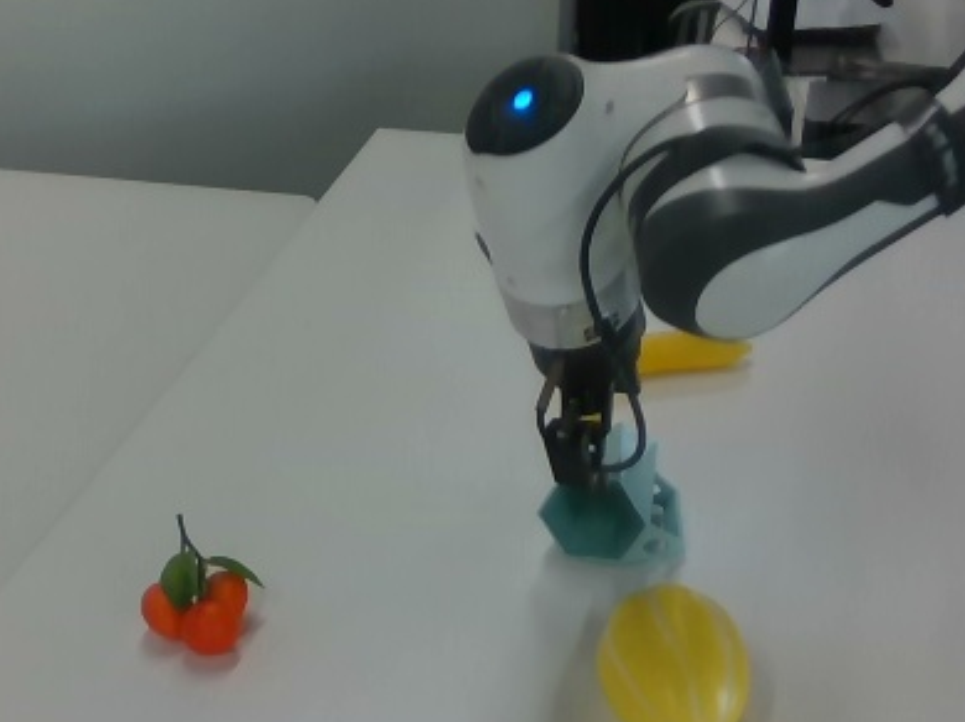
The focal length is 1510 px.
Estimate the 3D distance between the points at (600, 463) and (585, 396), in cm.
6.5
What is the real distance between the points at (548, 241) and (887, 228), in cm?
18.3
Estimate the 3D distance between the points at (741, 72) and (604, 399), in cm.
25.2
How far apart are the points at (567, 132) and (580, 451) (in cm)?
25.9
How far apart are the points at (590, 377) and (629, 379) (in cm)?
13.6
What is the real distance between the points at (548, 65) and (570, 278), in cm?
12.8
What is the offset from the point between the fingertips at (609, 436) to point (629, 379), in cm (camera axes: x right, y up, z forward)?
1.5, 4.2, -0.1
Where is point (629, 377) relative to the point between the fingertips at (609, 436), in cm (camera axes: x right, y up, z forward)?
1.4, 4.4, -0.4
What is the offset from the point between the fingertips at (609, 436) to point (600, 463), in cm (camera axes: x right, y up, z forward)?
-2.0, -2.3, -6.0
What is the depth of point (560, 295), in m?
0.916
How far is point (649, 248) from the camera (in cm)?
82.7
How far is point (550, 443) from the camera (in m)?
1.023
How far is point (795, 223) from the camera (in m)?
0.785
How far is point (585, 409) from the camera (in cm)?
102.3
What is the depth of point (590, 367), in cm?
98.7
